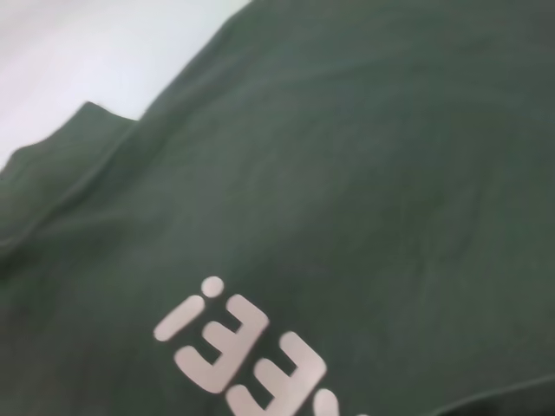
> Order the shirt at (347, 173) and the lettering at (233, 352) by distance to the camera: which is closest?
Should be the lettering.
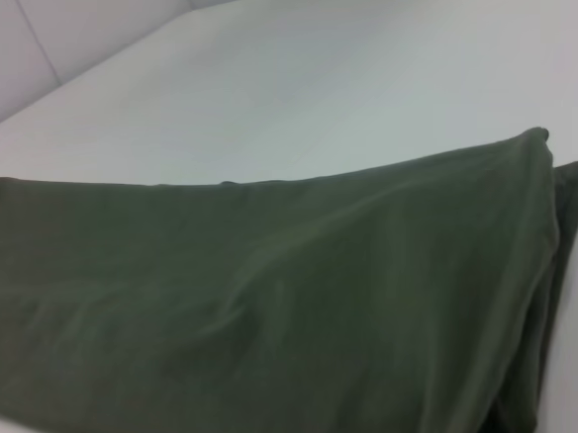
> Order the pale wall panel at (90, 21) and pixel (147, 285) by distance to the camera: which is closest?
Should be pixel (147, 285).
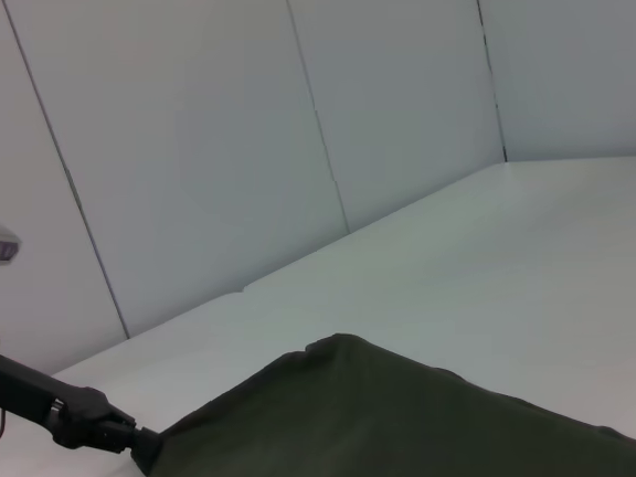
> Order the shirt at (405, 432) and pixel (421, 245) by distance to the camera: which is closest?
Should be the shirt at (405, 432).
